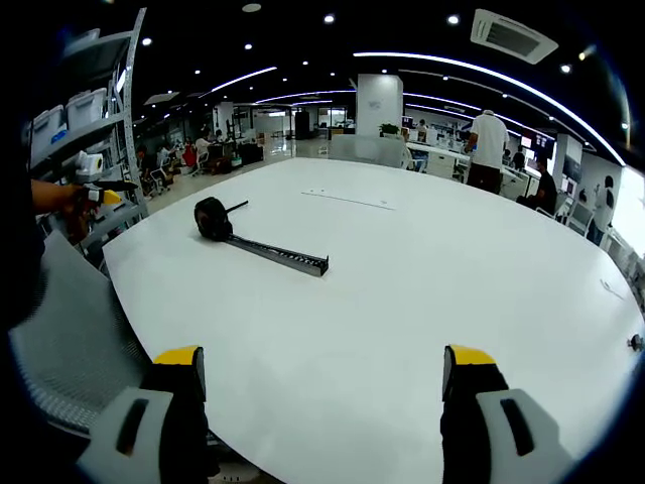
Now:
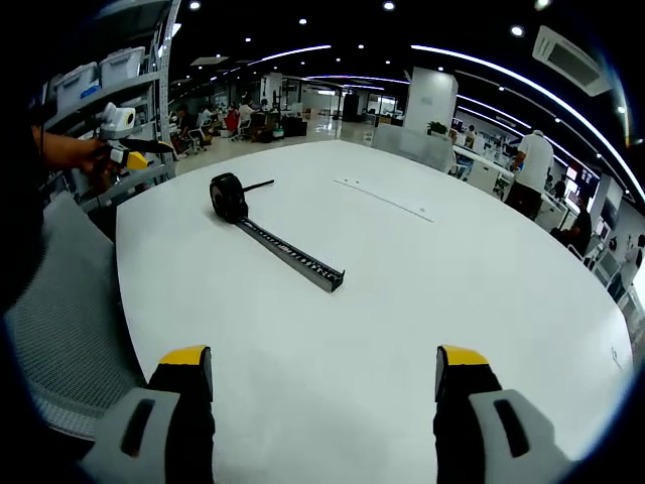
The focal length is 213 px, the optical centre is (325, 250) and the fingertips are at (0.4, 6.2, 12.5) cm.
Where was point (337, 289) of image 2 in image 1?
[325, 273]
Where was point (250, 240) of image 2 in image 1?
[239, 251]
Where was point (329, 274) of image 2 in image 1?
[315, 262]
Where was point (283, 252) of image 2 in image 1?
[272, 254]
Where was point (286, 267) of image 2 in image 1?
[276, 265]
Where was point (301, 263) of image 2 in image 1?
[290, 259]
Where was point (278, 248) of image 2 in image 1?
[267, 252]
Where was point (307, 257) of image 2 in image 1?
[294, 253]
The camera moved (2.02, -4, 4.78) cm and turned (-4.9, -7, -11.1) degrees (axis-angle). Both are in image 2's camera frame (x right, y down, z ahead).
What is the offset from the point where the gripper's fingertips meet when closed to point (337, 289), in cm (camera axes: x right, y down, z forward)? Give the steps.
Match in image 1: (325, 273)
Lens distortion: small
Corrected for the turn = (325, 273) rotated by (4.9, 7, 11.1) degrees = (348, 257)
Shift in y = 257 − 289 = -32 px
Pixels from centre = 257 − 250 = 7 px
Depth = (focal length × move down − pixels from centre × move ahead) / shift = (213 × (-4) − 7 × 4.78) / (-32) = (-852 − 33.46) / (-32) = -885.46 / (-32) = 27.7 cm
Right of the camera = (x − centre x) × depth / focal length = (337 − 325) × 27.7 / 213 = 1.6 cm
Down from the camera = (y − centre y) × depth / focal length = (289 − 250) × 27.7 / 213 = 5.1 cm
Offset = (right, down, depth) − fingertips = (1.6, 5.1, 27.7) − (0.4, 6.2, 12.5) = (1.2, -1.1, 15.2) cm
Between the fingers? no
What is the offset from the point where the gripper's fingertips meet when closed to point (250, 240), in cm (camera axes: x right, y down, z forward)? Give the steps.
Match in image 1: (239, 251)
Lens distortion: small
Corrected for the turn = (239, 251) rotated by (4.9, 7, 11.1) degrees = (270, 220)
Shift in x = 270 − 250 = 20 px
Pixels from centre = 270 − 325 = -55 px
Depth = (focal length × move right − pixels from centre × move ahead) / shift = (213 × 2.02 − (-55) × 4.78) / 20 = (430.26 − (-262.9)) / 20 = 693.16 / 20 = 34.7 cm
Right of the camera ≈ -12.7 cm
Down from the camera ≈ -1.6 cm
Offset = (right, down, depth) − fingertips = (-12.7, -1.6, 34.7) − (0.4, 6.2, 12.5) = (-13.1, -7.8, 22.2) cm
Between the fingers? no
